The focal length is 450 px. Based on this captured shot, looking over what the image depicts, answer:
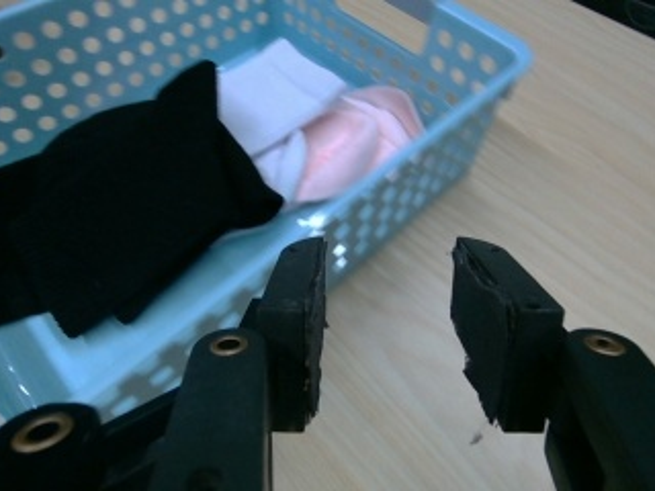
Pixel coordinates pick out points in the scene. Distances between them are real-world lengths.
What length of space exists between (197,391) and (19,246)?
233mm

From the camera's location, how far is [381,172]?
173 millimetres

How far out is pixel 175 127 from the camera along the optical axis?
0.799ft

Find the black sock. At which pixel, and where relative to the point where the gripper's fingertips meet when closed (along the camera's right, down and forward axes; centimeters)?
[93,232], offset (-13.8, -1.3, 12.8)

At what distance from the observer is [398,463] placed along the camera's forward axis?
7.61 inches

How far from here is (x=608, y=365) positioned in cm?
6.2

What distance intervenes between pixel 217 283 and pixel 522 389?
19.2 cm

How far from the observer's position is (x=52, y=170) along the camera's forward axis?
0.252m

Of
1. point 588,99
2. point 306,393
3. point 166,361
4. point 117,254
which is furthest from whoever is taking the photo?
point 588,99

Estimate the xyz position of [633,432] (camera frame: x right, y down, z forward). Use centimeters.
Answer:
(3.6, 2.2, 5.0)

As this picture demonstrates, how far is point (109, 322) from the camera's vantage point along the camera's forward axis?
0.232 m

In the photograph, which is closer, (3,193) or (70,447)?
(70,447)

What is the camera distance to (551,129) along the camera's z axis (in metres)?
0.301

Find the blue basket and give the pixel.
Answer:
(430, 154)

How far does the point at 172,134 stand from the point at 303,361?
7.95 inches

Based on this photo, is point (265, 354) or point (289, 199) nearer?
point (265, 354)

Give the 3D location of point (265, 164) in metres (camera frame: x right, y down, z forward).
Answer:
(-0.035, -0.046, 0.258)

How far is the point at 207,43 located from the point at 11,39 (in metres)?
0.117

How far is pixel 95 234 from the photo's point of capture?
9.41 inches
